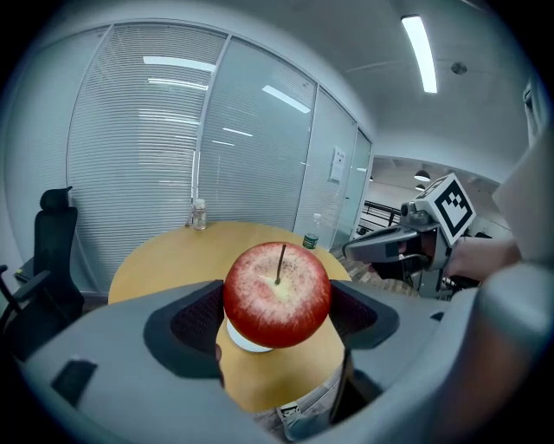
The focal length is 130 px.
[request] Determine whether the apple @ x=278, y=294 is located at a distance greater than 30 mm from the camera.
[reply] yep
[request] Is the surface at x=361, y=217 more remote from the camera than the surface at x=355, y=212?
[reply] yep
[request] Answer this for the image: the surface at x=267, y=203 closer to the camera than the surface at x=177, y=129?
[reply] nope
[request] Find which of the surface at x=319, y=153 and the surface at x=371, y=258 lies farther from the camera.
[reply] the surface at x=319, y=153
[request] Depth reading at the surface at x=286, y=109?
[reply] 1033 mm
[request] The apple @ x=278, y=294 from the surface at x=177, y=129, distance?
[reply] 1086 mm
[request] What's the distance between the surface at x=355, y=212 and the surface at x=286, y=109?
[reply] 2437 mm
